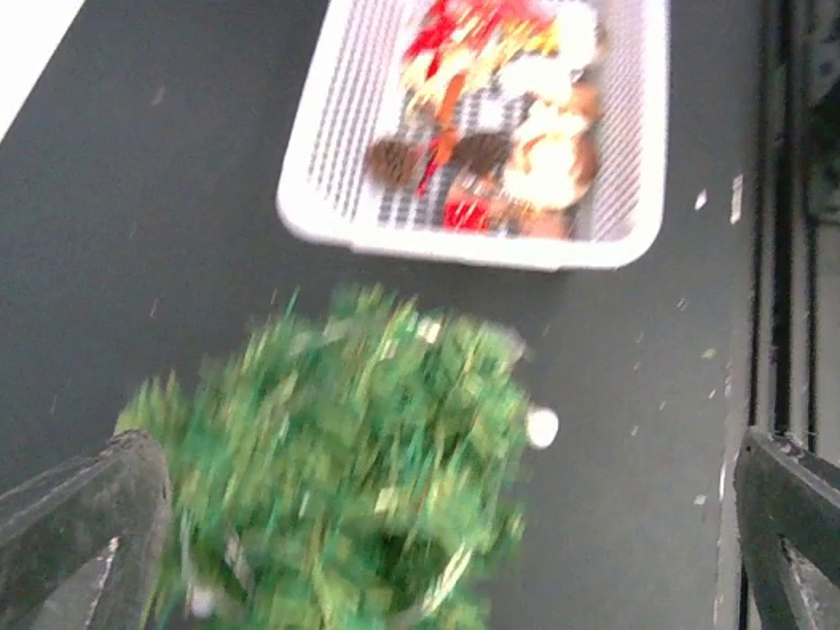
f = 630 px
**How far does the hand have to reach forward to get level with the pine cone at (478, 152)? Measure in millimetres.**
437

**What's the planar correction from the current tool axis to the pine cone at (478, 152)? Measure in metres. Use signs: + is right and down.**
(0.016, 0.081)

